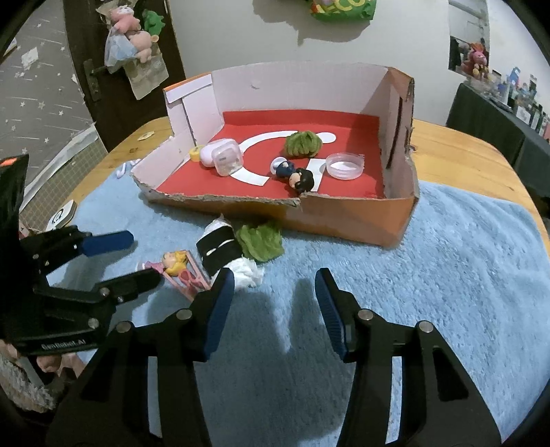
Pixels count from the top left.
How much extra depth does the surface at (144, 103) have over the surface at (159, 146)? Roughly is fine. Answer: About 30 inches.
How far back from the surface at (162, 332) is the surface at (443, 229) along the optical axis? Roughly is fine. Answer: About 4 inches.
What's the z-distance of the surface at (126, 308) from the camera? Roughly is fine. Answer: About 6 inches.
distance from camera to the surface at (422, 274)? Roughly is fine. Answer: About 5 inches.
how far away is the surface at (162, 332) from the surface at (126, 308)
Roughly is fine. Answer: About 5 inches.
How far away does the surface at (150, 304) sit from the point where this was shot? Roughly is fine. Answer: About 6 inches.
